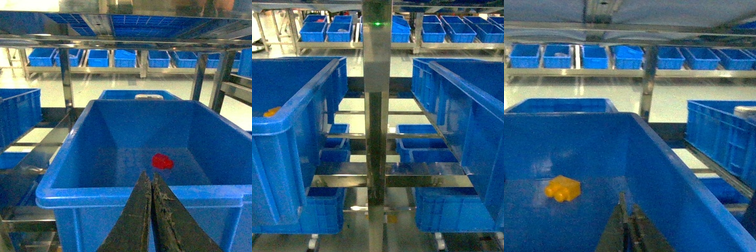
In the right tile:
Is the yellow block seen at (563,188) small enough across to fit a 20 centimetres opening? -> Yep.
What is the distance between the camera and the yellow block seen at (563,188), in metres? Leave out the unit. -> 0.558
